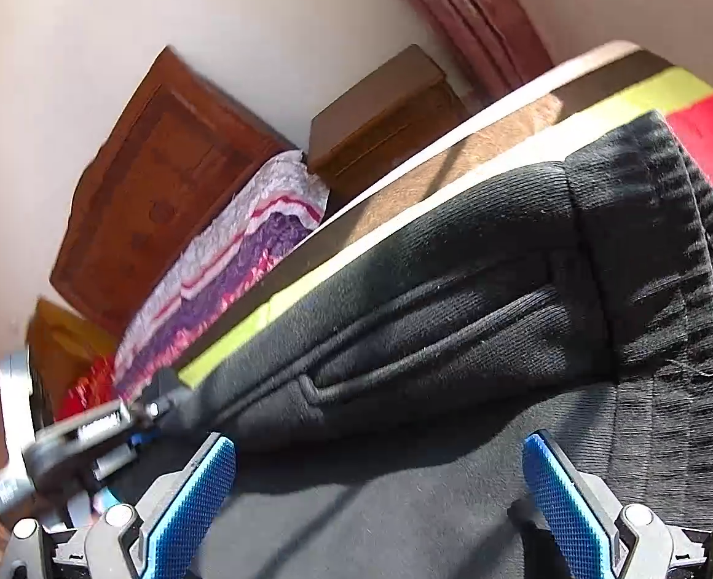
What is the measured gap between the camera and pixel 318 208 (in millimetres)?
1147

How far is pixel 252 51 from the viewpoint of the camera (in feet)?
3.390

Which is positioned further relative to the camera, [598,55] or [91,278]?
[91,278]

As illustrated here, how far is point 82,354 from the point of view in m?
1.869

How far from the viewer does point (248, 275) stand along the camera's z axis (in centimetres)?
87.1

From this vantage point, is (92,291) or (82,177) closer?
(82,177)

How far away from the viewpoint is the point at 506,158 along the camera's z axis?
8.47 inches

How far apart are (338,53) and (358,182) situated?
484 millimetres

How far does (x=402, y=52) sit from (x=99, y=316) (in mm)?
1849

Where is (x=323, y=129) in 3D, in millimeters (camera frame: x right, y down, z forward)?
(-100, -473, 1041)

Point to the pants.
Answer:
(439,270)

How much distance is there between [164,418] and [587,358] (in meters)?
0.260

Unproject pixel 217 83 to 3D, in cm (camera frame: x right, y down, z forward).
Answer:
(-47.9, -71.4, 109.6)

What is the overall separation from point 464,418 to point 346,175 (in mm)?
969

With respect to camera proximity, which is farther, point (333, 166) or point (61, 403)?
point (61, 403)

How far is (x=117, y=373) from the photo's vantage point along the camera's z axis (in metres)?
1.723

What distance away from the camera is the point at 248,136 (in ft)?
3.835

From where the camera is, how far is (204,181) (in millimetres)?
1267
